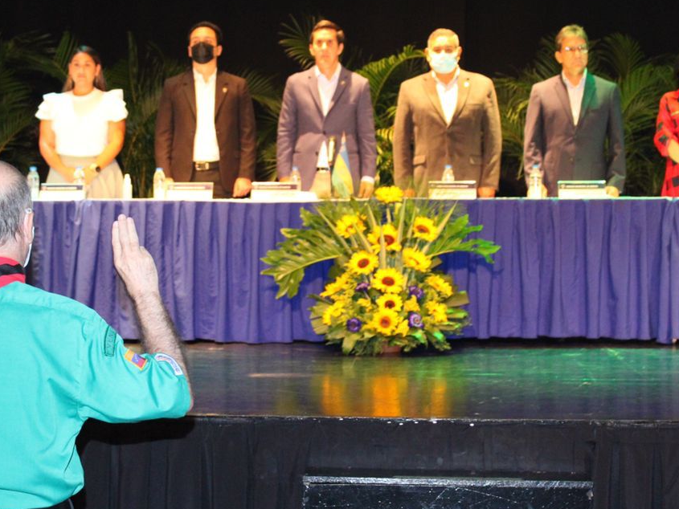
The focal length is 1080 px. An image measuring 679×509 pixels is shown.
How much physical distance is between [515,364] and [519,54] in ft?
12.8

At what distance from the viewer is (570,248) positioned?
463cm

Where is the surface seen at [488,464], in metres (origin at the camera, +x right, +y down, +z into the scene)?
(0.40, 0.57, 2.93)

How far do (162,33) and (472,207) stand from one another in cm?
376

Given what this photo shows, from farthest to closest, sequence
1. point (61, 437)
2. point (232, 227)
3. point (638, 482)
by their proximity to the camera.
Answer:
point (232, 227) > point (638, 482) > point (61, 437)

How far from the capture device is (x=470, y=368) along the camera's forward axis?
4.01 m

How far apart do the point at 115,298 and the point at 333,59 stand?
63.4 inches

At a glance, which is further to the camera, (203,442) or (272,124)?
(272,124)

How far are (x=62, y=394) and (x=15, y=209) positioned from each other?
305 mm

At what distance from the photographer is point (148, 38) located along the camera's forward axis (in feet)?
25.1

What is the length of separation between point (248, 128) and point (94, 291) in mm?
1326

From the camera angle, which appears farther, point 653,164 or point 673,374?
point 653,164

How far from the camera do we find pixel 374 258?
4316 mm

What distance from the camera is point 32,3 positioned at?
25.2 feet

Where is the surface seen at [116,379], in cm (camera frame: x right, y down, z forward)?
(-35, 19, 167)

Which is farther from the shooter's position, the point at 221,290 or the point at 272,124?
the point at 272,124

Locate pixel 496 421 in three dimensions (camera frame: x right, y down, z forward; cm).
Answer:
(42, 45, 292)

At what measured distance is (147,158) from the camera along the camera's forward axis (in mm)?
6952

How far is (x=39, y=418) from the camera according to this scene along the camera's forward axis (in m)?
1.67

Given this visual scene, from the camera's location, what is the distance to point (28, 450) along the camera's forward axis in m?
1.67

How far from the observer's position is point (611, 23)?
24.8 feet

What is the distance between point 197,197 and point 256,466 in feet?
6.57

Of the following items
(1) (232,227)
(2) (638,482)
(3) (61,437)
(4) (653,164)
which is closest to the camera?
(3) (61,437)
